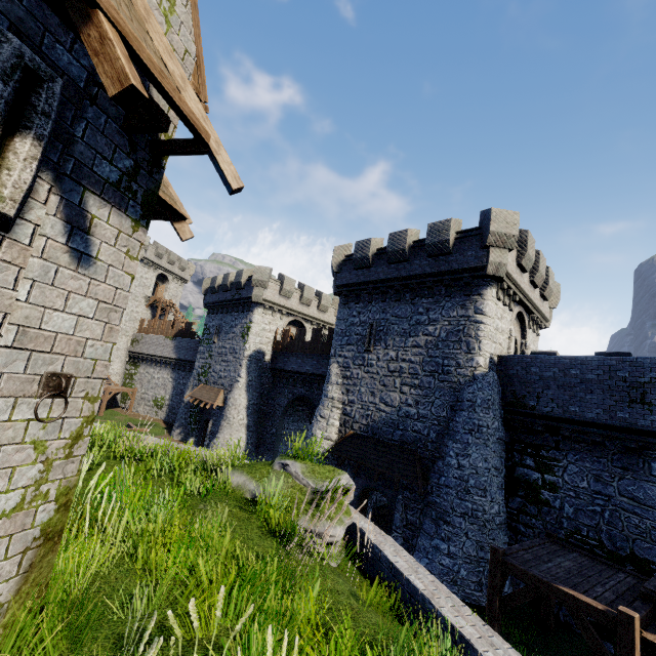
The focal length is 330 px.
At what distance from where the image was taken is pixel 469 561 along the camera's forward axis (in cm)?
1285

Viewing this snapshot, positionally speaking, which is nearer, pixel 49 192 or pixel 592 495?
pixel 49 192

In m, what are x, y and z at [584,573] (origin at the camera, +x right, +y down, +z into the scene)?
(7.55, 7.22, 9.65)

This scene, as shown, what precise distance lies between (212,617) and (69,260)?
12.5 feet

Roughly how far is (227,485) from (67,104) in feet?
22.3

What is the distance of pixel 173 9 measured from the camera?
3646 mm

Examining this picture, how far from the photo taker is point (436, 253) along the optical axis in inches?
676

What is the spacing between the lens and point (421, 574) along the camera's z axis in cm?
527

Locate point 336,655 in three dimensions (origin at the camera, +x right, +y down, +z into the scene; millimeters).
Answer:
(83, 3138, 3143)

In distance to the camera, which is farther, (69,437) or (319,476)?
(319,476)

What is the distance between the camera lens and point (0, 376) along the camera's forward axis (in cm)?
250

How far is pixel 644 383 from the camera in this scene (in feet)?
38.4

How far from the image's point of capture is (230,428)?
27.5m

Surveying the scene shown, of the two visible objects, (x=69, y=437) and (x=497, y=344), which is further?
(x=497, y=344)

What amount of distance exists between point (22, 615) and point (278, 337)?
2855 cm

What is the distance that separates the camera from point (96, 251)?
3115mm

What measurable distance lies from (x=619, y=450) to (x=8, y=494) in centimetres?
1675

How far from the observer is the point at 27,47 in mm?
2369

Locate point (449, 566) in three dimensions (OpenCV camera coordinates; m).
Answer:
(4.81, 9.45, 13.00)

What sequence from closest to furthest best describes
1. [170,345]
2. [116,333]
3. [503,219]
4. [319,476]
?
1. [116,333]
2. [319,476]
3. [503,219]
4. [170,345]

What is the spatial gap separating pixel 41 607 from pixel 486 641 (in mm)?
4807

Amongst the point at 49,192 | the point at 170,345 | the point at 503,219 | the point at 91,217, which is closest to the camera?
the point at 49,192

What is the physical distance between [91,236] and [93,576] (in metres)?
3.88
